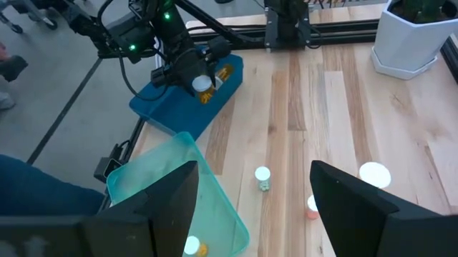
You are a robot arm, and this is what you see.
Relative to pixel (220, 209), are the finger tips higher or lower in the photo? higher
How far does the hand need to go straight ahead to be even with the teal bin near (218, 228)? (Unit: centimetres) ~23.8 cm
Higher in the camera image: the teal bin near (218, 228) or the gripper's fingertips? the gripper's fingertips
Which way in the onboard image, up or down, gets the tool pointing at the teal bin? down
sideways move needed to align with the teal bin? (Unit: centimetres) left 3.5 cm
